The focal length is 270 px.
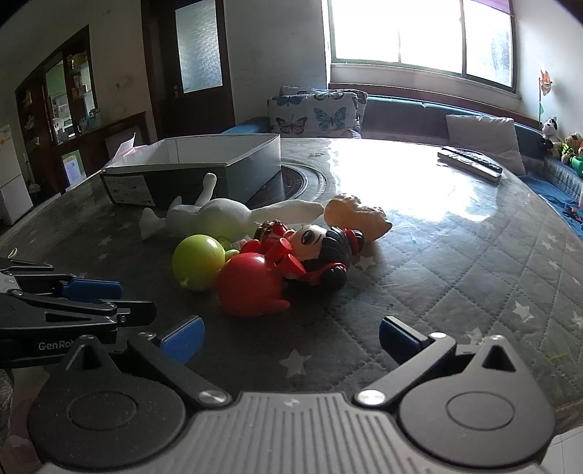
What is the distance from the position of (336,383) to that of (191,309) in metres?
0.133

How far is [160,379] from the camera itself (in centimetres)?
6.4

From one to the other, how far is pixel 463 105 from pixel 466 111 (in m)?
0.369

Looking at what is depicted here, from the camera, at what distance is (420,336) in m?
0.098

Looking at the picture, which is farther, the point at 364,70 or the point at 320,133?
the point at 364,70

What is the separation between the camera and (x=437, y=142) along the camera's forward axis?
165.4 cm

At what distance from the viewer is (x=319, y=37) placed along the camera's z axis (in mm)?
1540

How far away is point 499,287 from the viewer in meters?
0.202

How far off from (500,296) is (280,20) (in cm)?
222.6

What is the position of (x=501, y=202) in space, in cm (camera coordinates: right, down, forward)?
(34.6, -8.2, 34.2)

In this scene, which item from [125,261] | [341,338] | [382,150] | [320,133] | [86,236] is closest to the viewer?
[341,338]

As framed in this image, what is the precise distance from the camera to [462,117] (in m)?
1.463

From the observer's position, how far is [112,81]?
6.148ft

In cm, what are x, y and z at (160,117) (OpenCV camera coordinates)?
(-125.6, -128.4, 214.0)

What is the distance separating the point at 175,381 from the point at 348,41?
2936mm

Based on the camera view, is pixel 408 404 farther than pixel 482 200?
No

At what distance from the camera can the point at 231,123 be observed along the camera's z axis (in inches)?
81.37

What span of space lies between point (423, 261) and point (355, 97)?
5.359ft

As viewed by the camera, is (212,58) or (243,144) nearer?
(243,144)

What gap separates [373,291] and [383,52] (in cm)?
280.1

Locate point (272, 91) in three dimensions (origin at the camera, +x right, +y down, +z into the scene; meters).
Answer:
(-0.154, -1.260, 1.853)

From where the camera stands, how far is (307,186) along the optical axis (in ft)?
1.361

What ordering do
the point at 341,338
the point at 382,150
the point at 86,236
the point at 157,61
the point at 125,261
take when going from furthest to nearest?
the point at 157,61, the point at 382,150, the point at 86,236, the point at 125,261, the point at 341,338
